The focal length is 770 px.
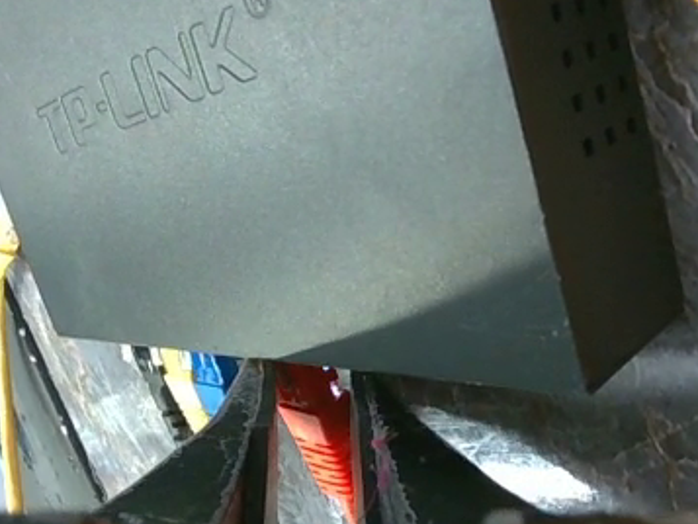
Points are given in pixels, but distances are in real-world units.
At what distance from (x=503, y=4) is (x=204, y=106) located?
5.5 centimetres

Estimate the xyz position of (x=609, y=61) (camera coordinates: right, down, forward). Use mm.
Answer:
(30, -23, 89)

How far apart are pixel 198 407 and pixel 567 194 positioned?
119 millimetres

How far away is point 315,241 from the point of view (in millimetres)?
109

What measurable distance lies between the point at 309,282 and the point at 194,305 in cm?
3.6

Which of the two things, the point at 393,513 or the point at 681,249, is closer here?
the point at 393,513

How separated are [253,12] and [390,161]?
0.029 meters

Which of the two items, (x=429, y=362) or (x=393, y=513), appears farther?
(x=429, y=362)

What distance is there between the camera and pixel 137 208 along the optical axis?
5.66 inches

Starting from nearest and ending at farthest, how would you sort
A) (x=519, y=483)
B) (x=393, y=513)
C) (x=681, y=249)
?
(x=393, y=513) < (x=681, y=249) < (x=519, y=483)

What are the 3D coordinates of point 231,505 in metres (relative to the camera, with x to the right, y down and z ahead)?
(-0.012, 0.026, 0.080)

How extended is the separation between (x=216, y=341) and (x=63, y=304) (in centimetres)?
6.8

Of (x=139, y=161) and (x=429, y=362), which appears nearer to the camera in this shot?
(x=429, y=362)

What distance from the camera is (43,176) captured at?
171 mm

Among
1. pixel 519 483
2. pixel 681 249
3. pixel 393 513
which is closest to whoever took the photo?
pixel 393 513

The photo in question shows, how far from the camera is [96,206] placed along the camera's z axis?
15.6cm

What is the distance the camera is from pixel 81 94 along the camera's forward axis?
14.5 centimetres

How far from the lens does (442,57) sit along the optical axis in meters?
0.082

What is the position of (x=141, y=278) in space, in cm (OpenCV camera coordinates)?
(-4.2, 0.3, 15.3)

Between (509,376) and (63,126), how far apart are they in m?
0.108

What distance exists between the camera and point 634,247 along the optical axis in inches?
3.62

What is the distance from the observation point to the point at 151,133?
131 millimetres

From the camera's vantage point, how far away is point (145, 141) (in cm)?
13.3
